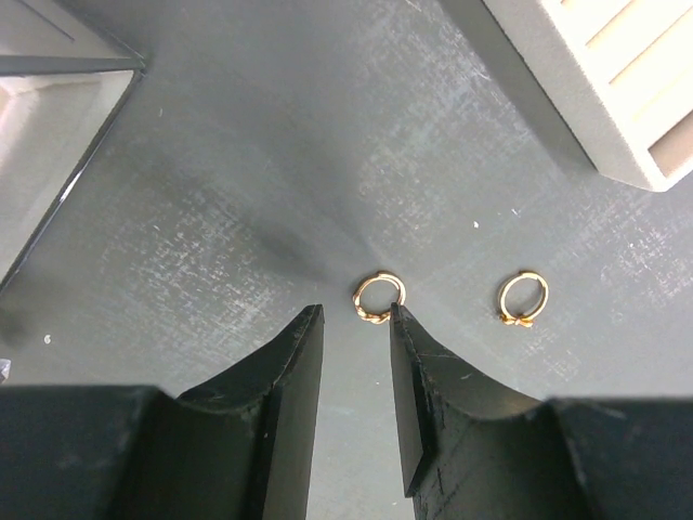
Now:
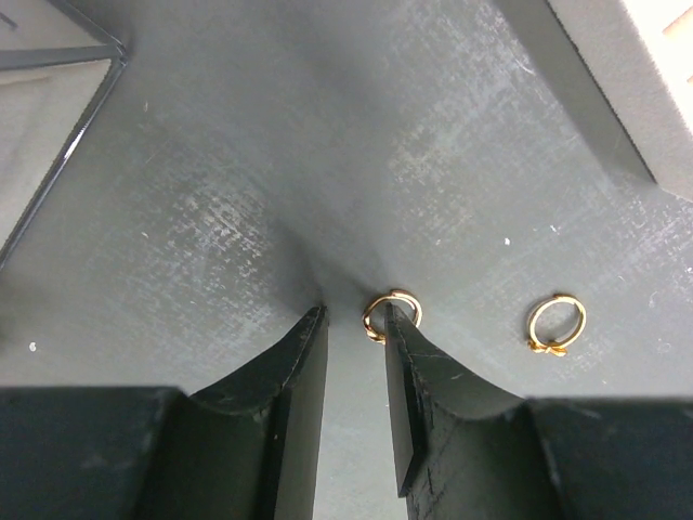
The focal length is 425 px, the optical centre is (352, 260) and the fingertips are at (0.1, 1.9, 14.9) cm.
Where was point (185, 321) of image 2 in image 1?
[192, 308]
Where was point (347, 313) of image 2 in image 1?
[338, 295]
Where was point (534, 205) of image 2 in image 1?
[497, 191]
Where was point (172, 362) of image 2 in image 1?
[179, 349]
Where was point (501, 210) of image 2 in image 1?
[470, 197]
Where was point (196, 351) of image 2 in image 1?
[201, 337]
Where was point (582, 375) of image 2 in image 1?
[549, 346]
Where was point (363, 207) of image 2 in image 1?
[350, 197]
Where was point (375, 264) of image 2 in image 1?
[362, 249]
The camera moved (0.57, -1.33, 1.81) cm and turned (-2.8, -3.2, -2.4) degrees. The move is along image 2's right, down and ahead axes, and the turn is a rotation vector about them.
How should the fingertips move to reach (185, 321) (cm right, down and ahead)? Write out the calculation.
Match in image 1: (192, 308)
Lens distortion: small
With the camera's turn undone = (192, 308) rotated by (2.8, 3.2, 2.4) degrees = (218, 280)
Shift in y = 280 - 321 = -41 px
Pixels from centre = 280 - 260 = 20 px
Depth = (focal length * move down - pixels from centre * move ahead) / shift = (425 * (-1.33) - 20 * 1.81) / (-41) = (-565.25 - 36.2) / (-41) = -601.45 / (-41) = 14.7 cm
Right of the camera = (x - centre x) * depth / focal length = (185 - 352) * 14.7 / 425 = -5.8 cm
Down from the camera = (y - centre y) * depth / focal length = (321 - 260) * 14.7 / 425 = 2.1 cm
From the fingertips = (right, down, depth) - fingertips = (-5.8, 2.1, 14.7) - (0.1, 1.9, 14.9) = (-5.9, 0.2, -0.2) cm
Between the fingers? no
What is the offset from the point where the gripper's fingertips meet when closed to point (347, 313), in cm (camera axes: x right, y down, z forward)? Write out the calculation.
Match in image 1: (338, 295)
Lens distortion: small
With the camera's turn undone = (338, 295) rotated by (2.8, 3.2, 2.4) degrees = (361, 274)
Shift in y = 274 - 313 = -39 px
Pixels from centre = 274 - 260 = 14 px
Depth = (focal length * move down - pixels from centre * move ahead) / shift = (425 * (-1.33) - 14 * 1.81) / (-39) = (-565.25 - 25.34) / (-39) = -590.59 / (-39) = 15.1 cm
Right of the camera = (x - centre x) * depth / focal length = (347 - 352) * 15.1 / 425 = -0.2 cm
Down from the camera = (y - centre y) * depth / focal length = (313 - 260) * 15.1 / 425 = 1.9 cm
From the fingertips = (right, down, depth) - fingertips = (-0.2, 1.9, 15.1) - (0.1, 1.9, 14.9) = (-0.3, 0.0, 0.2) cm
Between the fingers? yes
